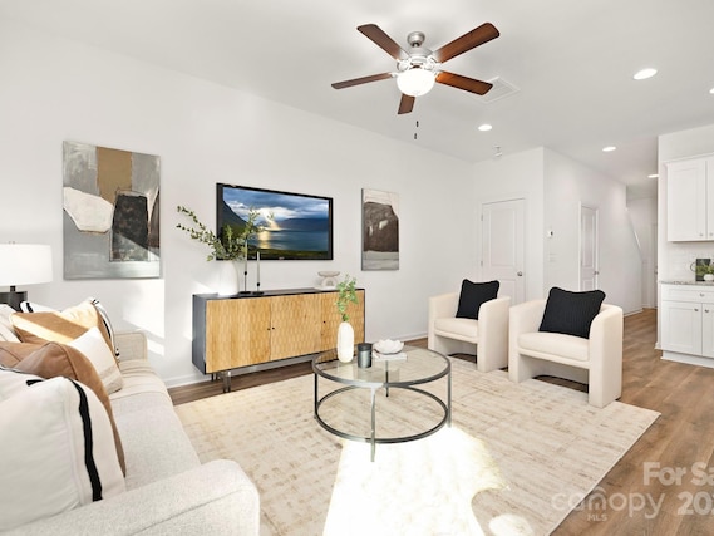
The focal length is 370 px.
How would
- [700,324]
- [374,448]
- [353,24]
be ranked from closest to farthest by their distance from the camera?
[374,448] → [353,24] → [700,324]

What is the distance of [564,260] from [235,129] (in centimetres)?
485

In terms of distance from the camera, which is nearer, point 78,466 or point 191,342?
point 78,466

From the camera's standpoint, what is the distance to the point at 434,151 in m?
5.44

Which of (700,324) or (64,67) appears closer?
(64,67)

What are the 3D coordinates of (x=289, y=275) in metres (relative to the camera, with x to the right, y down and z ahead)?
(-0.72, 0.08, 3.98)

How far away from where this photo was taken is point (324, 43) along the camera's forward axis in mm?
2766

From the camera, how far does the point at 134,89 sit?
3101 mm

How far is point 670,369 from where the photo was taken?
12.1 feet

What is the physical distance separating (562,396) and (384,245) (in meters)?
2.65

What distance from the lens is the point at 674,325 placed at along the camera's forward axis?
4.03 meters

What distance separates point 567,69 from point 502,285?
10.7 ft

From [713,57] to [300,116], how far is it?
11.9ft

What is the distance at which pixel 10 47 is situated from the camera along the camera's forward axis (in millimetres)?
2667

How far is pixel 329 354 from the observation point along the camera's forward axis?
104 inches

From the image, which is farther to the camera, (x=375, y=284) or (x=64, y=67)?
(x=375, y=284)

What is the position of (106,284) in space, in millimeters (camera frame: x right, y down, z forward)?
(-1973, 129, 2985)

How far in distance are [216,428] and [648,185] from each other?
8.65 m

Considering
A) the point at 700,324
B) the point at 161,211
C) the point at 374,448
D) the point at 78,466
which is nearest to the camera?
the point at 78,466

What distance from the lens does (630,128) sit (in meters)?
4.29

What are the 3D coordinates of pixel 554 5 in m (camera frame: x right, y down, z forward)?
(1.26, -1.67, 2.29)

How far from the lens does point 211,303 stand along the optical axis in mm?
3083

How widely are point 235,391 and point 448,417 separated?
71.2 inches
